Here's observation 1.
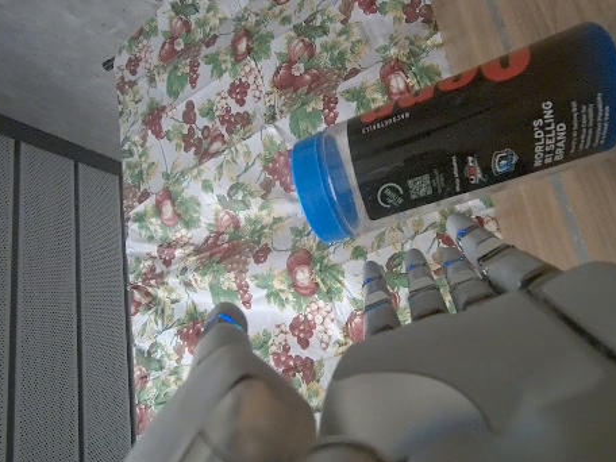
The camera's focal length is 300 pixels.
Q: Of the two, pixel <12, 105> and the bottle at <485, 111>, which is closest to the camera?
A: the bottle at <485, 111>
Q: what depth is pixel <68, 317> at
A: 1.3 m
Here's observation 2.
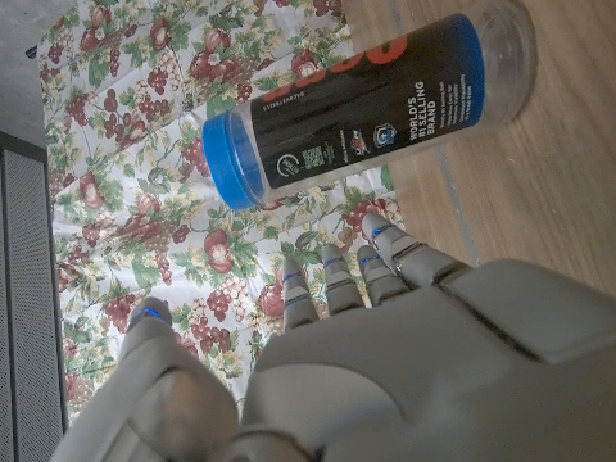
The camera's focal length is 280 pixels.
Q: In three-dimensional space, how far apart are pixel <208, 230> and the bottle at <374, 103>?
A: 0.5 m
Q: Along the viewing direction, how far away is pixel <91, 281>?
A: 0.7 m
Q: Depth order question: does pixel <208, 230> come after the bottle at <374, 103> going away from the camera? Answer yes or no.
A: yes
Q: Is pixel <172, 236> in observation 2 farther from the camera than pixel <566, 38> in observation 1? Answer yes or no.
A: yes
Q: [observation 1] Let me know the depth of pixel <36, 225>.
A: 1.3 m
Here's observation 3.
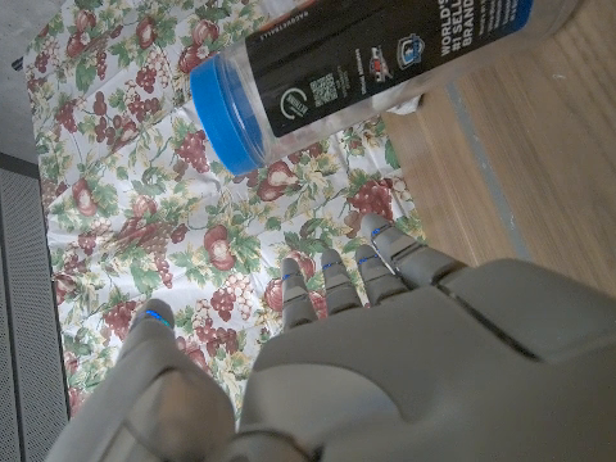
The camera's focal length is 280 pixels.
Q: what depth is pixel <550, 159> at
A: 0.2 m
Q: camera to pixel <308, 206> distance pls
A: 0.6 m
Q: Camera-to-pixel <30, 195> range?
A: 1.2 m
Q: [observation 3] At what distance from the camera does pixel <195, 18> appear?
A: 0.7 m
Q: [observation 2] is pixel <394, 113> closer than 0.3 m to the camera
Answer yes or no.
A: yes
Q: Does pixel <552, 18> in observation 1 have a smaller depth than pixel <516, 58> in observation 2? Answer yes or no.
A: no
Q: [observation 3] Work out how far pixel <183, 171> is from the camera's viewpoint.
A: 0.6 m
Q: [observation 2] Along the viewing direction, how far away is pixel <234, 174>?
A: 0.2 m
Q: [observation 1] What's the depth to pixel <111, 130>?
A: 1.5 m
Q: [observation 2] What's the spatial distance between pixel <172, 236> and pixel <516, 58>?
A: 0.6 m
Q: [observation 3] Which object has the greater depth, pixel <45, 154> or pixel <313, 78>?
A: pixel <45, 154>
